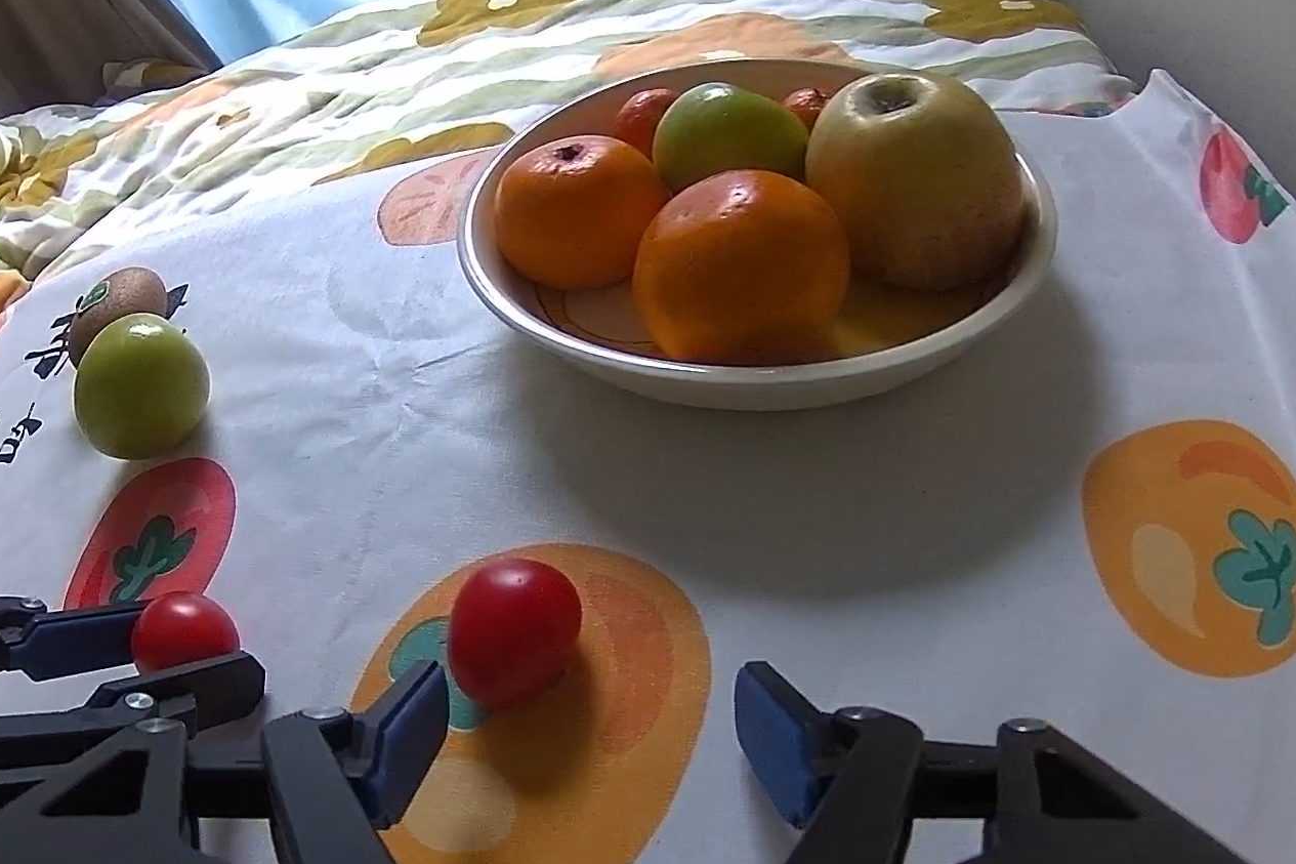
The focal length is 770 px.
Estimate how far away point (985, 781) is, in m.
0.082
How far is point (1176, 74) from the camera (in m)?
0.654
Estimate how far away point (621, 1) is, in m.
0.891
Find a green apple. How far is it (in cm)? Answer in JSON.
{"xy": [140, 376], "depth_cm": 23.5}
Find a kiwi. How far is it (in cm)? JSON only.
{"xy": [123, 293], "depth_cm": 28.9}
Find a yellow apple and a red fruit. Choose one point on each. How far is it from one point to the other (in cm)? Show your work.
Yellow apple: at (914, 164), depth ~ 18.4 cm
Red fruit: at (515, 617), depth ~ 16.9 cm
Difference across the image ~ 16.1 cm
Depth difference = 18.4 - 16.9 = 1.5 cm
Straight-line distance = sqrt(difference across the image**2 + depth difference**2) = sqrt(16.1**2 + 1.5**2) = 16.2 cm
